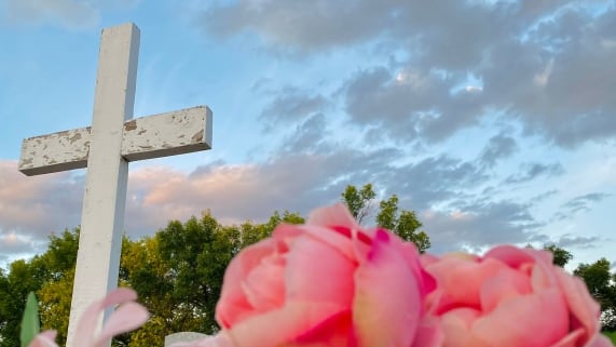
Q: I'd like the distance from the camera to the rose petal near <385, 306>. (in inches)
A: 15.8 inches
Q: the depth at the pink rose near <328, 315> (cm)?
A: 40.2 centimeters
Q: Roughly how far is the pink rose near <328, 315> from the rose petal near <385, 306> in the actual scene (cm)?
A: 2.3 centimeters
